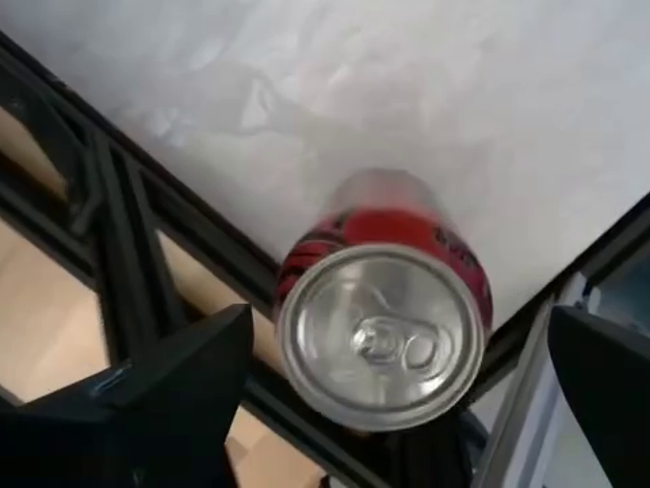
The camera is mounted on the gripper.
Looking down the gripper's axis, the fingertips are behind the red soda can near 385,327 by 1 cm.
